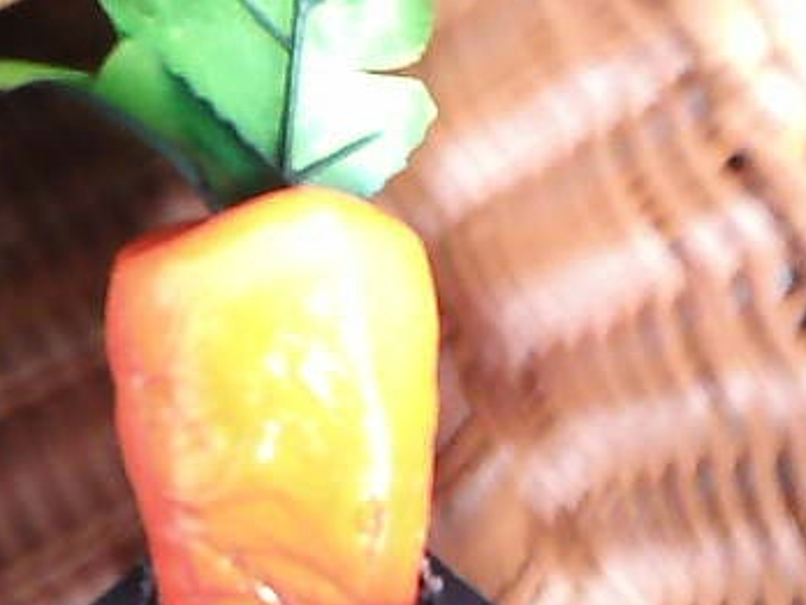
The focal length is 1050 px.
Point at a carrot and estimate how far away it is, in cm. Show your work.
Position in the image: (269, 323)
Endpoints: (153, 560), (419, 555)
Apparent size = sqrt((419 - 153)^2 + (560 - 555)^2) = 266 px
Physical size ≈ 2.8 cm
Distance from the camera = focal length * physical size / apparent size = 1050 * 2.8 / 266 = 11.1 cm
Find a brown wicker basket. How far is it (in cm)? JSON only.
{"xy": [723, 462], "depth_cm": 13.5}
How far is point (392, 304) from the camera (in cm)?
10.5
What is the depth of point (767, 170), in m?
0.116
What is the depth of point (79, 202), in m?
0.145
